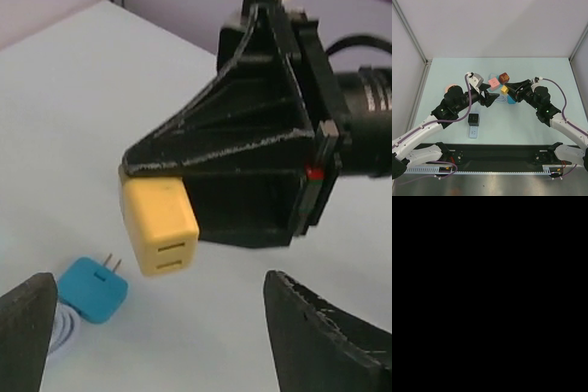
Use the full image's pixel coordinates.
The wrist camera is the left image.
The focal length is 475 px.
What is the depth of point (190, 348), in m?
0.47
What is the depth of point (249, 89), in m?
0.24
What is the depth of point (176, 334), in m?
0.47
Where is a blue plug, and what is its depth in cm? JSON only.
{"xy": [93, 288], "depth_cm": 47.6}
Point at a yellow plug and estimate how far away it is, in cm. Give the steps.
Position in the image: (159, 227)
Edge pixels: (150, 178), (173, 271)
Apparent span = sqrt((173 - 150)^2 + (271 - 178)^2) = 96 px
Physical span ≈ 4.4 cm
Depth = focal length * physical span / apparent span = 475 * 4.4 / 96 = 21.8 cm
